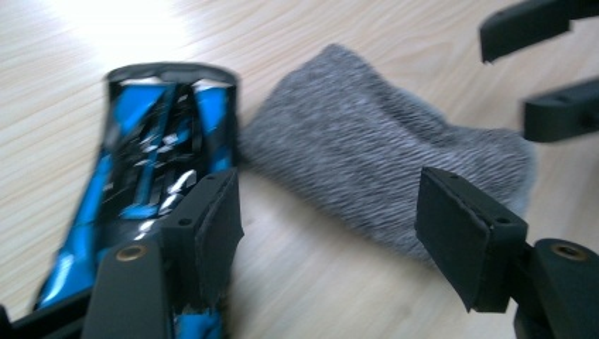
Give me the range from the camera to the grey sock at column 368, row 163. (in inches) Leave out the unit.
5.7

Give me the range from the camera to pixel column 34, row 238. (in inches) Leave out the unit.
5.6

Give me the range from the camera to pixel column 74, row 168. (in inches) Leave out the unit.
6.4

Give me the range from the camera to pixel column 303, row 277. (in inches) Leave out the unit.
5.8

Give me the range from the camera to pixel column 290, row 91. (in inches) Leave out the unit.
6.5

